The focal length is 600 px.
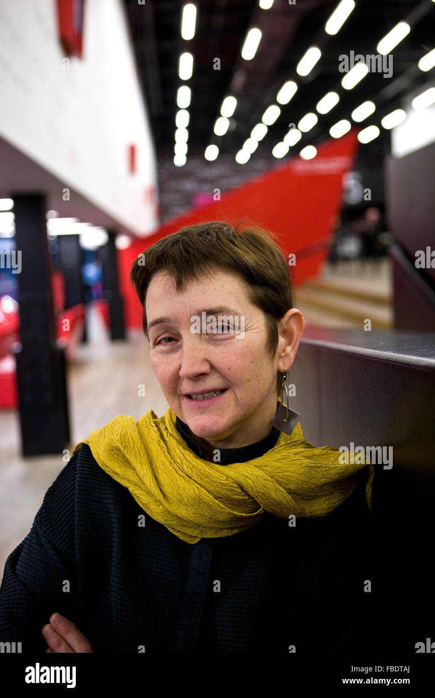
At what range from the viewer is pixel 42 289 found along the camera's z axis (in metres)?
5.25

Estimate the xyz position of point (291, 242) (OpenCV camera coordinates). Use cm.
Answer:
(152, -220, 1238)

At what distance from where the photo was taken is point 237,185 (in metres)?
21.4

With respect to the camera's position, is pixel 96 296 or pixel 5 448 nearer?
pixel 5 448

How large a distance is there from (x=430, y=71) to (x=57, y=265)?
10.7 meters

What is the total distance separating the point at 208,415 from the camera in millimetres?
1105

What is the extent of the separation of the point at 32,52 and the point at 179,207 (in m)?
17.9

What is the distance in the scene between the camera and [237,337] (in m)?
1.10

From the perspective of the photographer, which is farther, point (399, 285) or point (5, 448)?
point (5, 448)

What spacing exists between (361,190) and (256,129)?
5151 mm

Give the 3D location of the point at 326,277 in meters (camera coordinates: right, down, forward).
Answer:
(2.54, -1.66, 13.98)

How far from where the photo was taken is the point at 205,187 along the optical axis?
2153 centimetres

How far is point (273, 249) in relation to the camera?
120cm

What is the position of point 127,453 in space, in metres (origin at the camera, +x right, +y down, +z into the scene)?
(-0.17, 0.20, 1.13)

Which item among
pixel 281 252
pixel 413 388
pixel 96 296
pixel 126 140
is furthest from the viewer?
pixel 96 296

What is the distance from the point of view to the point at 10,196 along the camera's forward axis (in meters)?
5.37

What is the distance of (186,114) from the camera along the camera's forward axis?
16.3 m

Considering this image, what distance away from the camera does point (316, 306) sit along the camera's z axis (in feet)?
36.3

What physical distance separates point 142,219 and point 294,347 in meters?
13.9

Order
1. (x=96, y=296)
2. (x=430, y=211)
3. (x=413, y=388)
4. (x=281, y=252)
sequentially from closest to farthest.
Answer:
1. (x=413, y=388)
2. (x=281, y=252)
3. (x=430, y=211)
4. (x=96, y=296)

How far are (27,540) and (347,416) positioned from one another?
813mm

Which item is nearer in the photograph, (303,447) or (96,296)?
(303,447)

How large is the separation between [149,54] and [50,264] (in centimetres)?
1048
